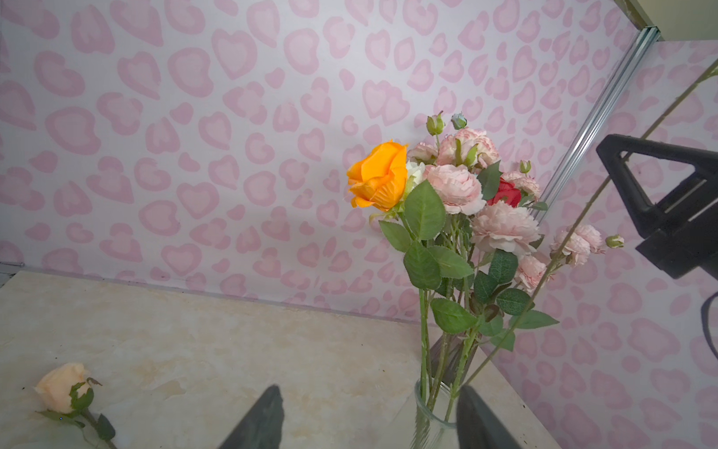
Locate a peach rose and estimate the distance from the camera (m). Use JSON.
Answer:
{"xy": [61, 392], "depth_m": 0.360}

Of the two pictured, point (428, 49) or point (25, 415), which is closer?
point (25, 415)

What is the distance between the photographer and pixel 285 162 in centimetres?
63.5

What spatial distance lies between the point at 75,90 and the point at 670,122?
1218 millimetres

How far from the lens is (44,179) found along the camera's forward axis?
51.6 cm

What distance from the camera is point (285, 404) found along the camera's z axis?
50.2 centimetres

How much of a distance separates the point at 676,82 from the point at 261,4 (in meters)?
0.956

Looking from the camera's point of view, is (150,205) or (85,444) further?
(150,205)

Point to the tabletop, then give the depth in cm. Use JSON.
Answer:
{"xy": [184, 343], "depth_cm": 52.5}

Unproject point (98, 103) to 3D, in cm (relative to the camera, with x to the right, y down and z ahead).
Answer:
(-42.3, -18.4, 50.1)

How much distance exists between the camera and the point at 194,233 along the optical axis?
0.627 meters

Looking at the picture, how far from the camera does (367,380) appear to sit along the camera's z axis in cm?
62.3

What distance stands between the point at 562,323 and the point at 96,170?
1114mm

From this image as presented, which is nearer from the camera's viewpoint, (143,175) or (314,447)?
(314,447)

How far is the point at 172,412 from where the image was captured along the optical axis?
42.4 centimetres

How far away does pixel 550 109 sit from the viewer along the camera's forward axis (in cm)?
80.0

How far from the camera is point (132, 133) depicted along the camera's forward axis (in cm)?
53.0

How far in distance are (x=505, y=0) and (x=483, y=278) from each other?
63.1 centimetres

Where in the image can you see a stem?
[679, 99]

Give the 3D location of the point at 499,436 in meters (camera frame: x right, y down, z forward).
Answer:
(0.034, 0.047, 0.068)
